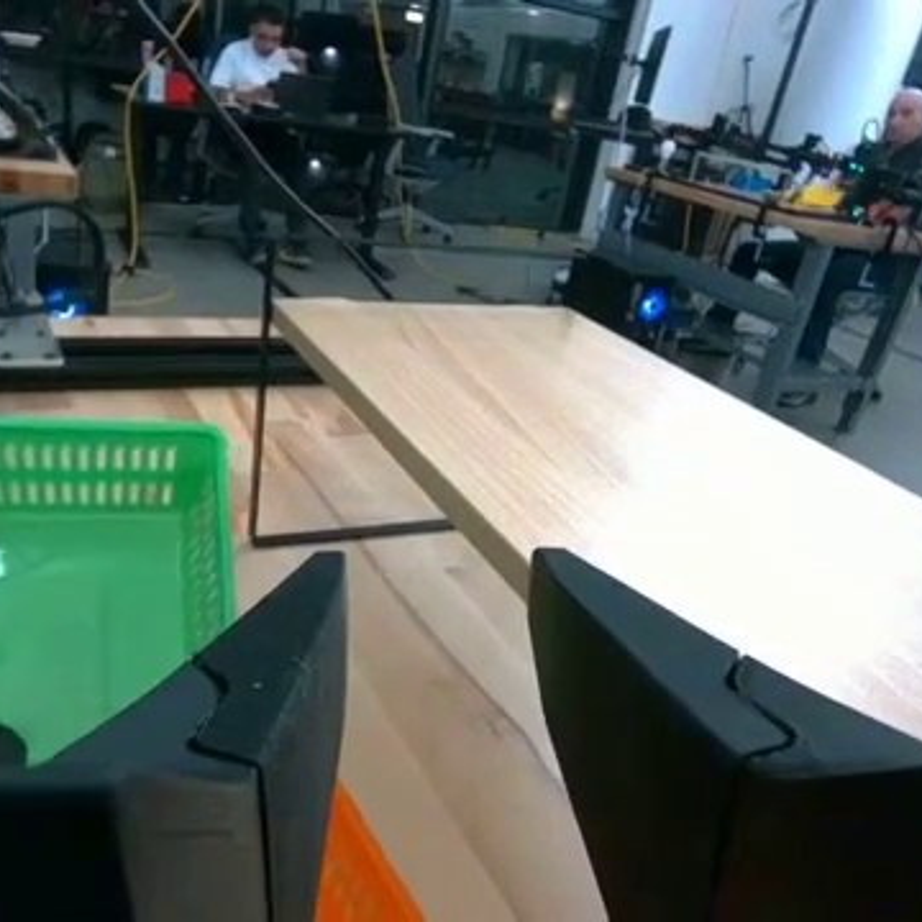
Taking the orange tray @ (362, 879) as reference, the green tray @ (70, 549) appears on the left side in the photo.
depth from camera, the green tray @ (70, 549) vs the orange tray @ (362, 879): farther
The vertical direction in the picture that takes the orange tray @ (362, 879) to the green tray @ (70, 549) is up.
